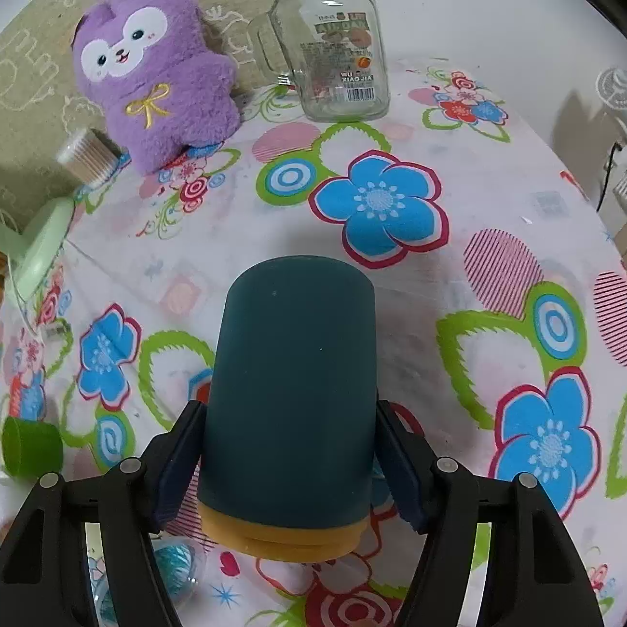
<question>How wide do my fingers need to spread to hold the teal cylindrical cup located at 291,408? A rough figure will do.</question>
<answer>about 6 centimeters</answer>
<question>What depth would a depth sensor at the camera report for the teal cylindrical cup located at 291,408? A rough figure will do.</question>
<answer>about 9 centimeters</answer>
